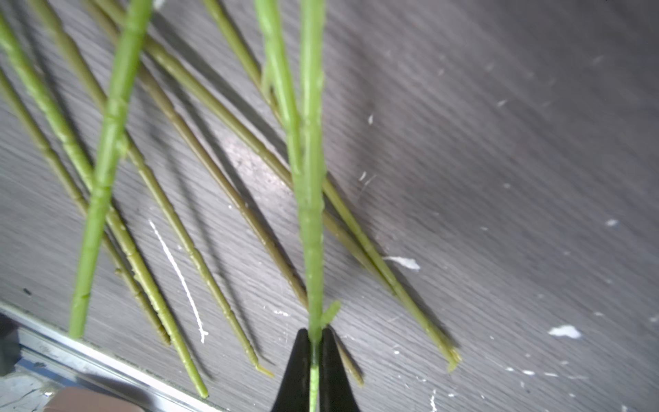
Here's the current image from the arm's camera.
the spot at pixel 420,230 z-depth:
8.5 centimetres.
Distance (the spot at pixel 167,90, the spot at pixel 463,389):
18.5 centimetres.
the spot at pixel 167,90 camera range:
7.6 centimetres.
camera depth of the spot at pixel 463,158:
7.2 centimetres.
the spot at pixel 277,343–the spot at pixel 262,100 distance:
11.6 centimetres.
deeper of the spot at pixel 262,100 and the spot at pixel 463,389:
The spot at pixel 463,389.
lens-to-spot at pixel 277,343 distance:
12.8 centimetres.
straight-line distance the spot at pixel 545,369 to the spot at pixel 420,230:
9.4 centimetres.
